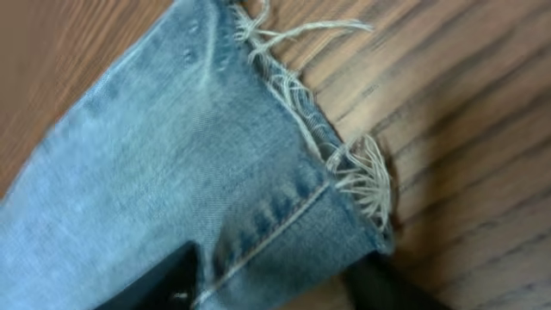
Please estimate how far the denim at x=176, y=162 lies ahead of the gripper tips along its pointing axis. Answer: 4.0 cm
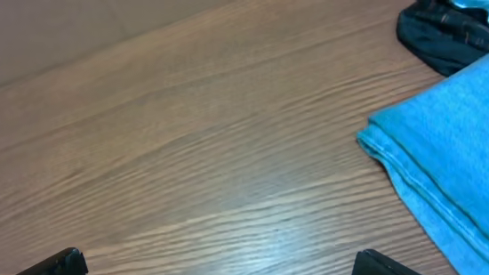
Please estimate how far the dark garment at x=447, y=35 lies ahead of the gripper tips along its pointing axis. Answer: 32.8 cm
